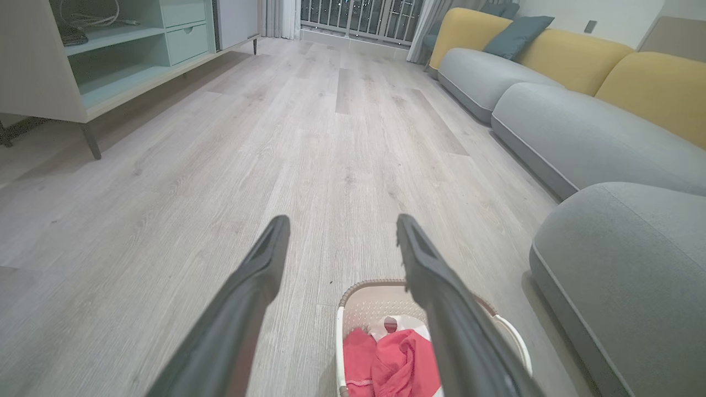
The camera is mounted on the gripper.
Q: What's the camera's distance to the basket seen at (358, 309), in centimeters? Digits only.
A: 51.5
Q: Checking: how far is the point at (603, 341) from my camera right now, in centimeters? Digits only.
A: 49.8
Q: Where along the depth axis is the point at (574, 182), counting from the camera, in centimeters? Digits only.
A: 107.9
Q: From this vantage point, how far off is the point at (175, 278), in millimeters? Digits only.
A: 610
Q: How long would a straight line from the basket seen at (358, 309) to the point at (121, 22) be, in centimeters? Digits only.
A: 140.7
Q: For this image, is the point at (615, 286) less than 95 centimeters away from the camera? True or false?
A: true
